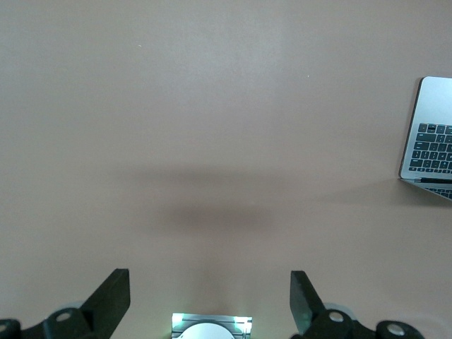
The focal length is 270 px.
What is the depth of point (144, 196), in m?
0.585
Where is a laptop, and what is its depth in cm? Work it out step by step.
Pixel: (426, 167)
Edge pixels: (425, 77), (425, 189)
Span in pixels = 189 - 77 = 112 px
Actual span ≈ 23.2 cm
Distance = focal length * actual span / span in pixels = 270 * 23.2 / 112 = 55.9 cm
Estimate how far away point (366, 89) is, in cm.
54.4
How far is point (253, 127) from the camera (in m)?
0.556
